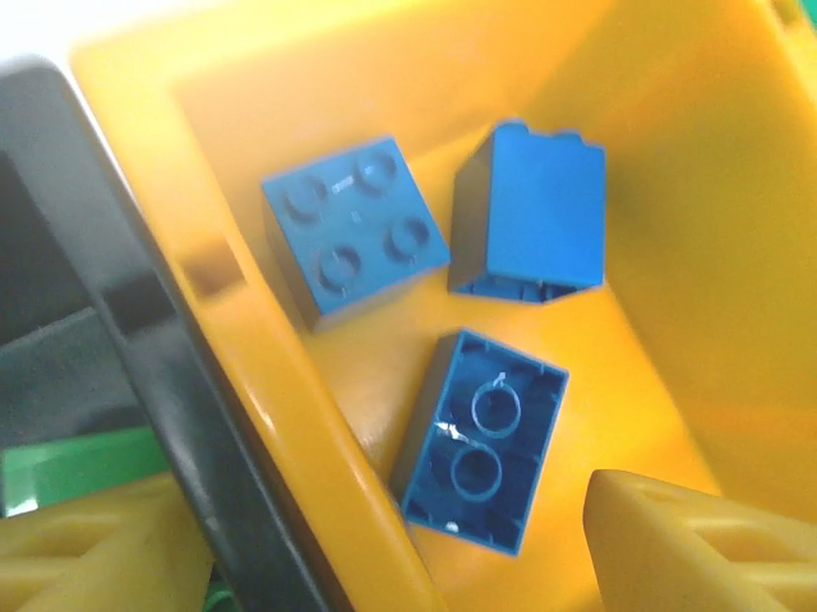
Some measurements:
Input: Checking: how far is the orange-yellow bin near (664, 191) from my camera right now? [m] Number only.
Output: 0.130
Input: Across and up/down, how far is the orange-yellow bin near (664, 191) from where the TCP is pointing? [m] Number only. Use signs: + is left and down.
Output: [-0.068, -0.043]
